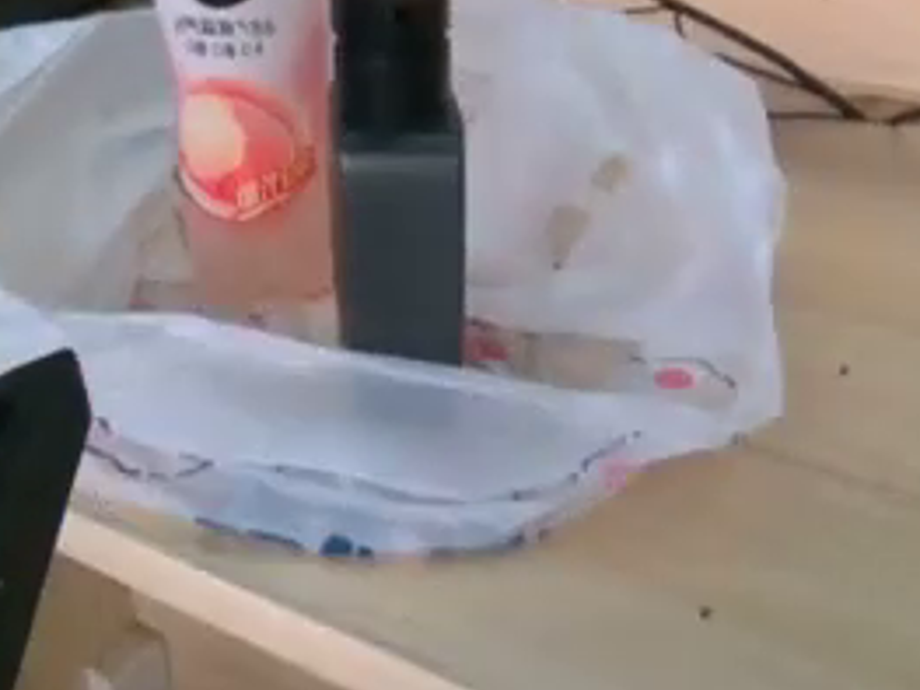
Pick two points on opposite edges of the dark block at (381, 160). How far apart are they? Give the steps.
Real size ~ 3.3 cm
Endpoints: (336, 161), (462, 160)
Apparent size = sqrt((462 - 336)**2 + (161 - 160)**2) = 126 px
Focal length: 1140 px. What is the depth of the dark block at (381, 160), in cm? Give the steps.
Distance = focal length * real size / apparent size = 1140 * 3.3 / 126 = 29.9 cm
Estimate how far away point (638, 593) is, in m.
0.304
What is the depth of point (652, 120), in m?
0.384
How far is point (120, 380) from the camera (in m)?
0.325
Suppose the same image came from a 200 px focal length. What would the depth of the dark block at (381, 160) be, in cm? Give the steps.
Distance = focal length * real size / apparent size = 200 * 3.3 / 126 = 5.2 cm
